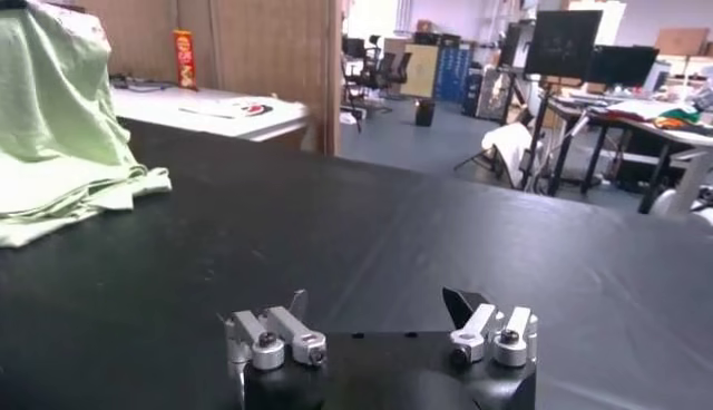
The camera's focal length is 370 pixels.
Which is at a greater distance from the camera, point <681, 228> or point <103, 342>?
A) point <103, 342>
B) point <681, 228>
B
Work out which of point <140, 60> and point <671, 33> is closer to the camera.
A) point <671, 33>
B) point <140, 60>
B
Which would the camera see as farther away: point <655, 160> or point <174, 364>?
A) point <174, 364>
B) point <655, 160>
B
